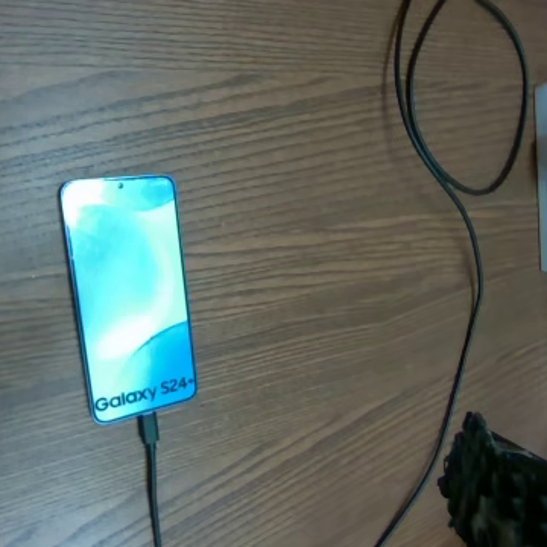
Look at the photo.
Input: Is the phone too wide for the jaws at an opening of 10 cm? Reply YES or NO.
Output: NO
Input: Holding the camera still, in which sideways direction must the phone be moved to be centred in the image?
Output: Right
